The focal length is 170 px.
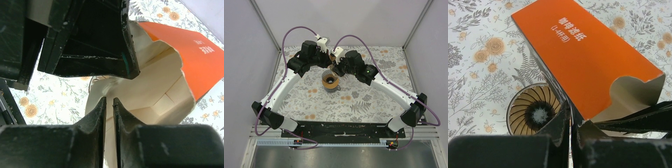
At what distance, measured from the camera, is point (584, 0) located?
1.666ft

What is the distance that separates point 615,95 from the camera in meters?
0.105

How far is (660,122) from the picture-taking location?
0.359 ft

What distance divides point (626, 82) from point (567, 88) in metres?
0.038

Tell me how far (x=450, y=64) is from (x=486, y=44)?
94 mm

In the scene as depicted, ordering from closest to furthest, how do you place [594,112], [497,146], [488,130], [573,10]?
[497,146] → [594,112] → [573,10] → [488,130]

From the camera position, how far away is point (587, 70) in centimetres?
11.5

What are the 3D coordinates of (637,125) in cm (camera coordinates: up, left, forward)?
(-3.1, -5.8, 12.3)

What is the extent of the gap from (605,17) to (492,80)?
0.367 meters

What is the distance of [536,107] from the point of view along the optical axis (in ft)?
1.128

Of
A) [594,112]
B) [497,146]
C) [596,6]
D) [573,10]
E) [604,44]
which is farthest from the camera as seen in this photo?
[596,6]

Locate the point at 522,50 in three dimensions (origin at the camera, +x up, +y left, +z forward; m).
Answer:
(0.088, 0.098, 0.455)

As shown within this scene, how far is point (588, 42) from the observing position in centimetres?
12.5

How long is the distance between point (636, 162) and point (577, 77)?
0.087 m

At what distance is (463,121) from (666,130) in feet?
1.384

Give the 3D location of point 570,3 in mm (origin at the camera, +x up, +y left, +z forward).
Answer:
(72, -9, 152)

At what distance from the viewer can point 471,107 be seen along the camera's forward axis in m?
0.416

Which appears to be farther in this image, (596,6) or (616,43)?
(596,6)

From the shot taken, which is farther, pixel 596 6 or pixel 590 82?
pixel 596 6

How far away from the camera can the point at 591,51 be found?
121 millimetres

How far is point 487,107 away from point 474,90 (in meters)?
0.049

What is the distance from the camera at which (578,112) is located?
10.9 cm

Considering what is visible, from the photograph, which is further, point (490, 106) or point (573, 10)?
point (490, 106)
